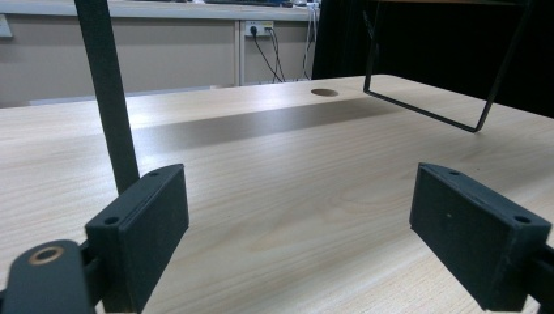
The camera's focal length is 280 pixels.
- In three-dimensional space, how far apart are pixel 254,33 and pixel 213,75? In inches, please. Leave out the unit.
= 11.8
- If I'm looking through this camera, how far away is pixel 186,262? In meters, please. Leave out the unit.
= 0.133
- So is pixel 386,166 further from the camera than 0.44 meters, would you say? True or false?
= False
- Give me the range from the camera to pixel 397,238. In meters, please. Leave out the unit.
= 0.155
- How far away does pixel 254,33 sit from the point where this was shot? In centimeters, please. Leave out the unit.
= 144.8
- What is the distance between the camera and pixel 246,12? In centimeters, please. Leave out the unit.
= 137.2
